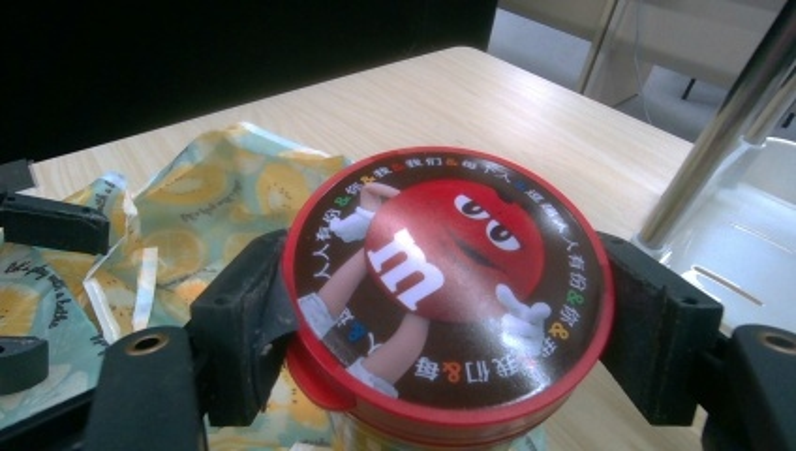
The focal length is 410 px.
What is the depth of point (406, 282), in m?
0.077
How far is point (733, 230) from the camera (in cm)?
27.4
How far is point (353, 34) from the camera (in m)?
1.137
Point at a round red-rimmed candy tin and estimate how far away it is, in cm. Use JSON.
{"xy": [449, 271], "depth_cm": 7.9}
